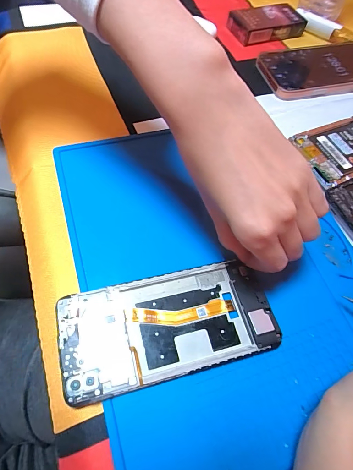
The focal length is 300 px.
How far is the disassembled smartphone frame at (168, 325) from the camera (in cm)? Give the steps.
Endpoints: (59, 358), (264, 294)
True size ≈ 15.1 cm
Size in the image = √((264 − 59)² + (358 − 294)²) = 215 px
Depth = focal length × true size ÷ size in the image = 300 × 15.1 ÷ 215 = 21.1 cm
